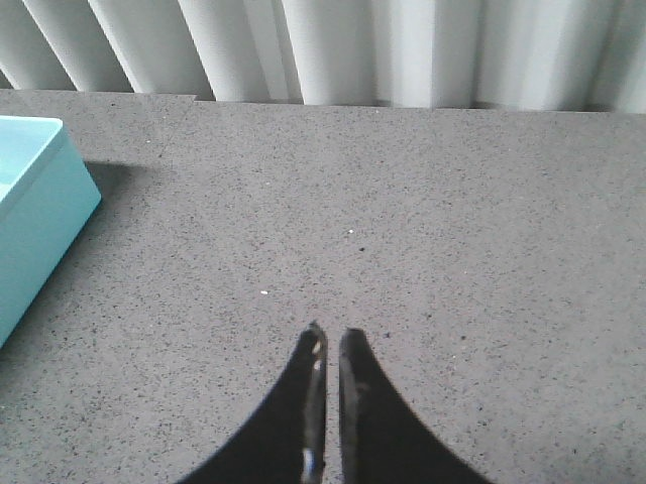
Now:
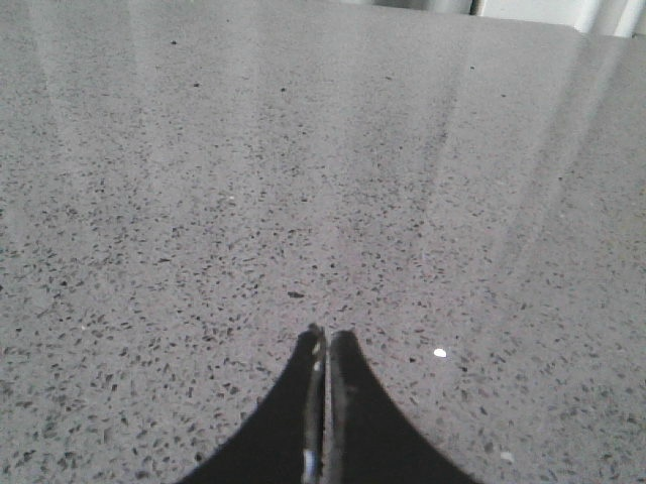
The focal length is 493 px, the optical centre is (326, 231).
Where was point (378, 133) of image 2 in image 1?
[557, 423]
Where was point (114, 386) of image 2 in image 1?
out of view
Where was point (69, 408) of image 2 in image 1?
out of view
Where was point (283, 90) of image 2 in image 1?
[464, 338]
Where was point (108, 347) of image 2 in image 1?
out of view
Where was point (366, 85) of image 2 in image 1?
[546, 318]
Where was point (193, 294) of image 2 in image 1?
out of view
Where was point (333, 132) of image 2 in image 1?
[514, 422]
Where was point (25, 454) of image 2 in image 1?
out of view
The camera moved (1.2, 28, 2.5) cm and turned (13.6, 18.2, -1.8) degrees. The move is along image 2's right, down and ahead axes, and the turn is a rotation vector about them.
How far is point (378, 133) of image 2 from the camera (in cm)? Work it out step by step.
Match in image 1: (557, 423)
Lens distortion: small
With the camera's turn undone = (557, 423) rotated by (-13.6, -18.2, 1.8) degrees = (394, 553)
Shift in y = 553 − 133 = 420 px
Pixels from centre = 553 − 231 = 322 px
Depth = (focal length × move down − pixels from centre × move ahead) / shift = (493 × 28 − 322 × 2.5) / 420 = (13804 − 805) / 420 = 12999 / 420 = 30.9 cm
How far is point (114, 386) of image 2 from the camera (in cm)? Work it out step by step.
Match in image 1: out of view, so can't triangulate
Estimated depth ≈ 15.1 cm
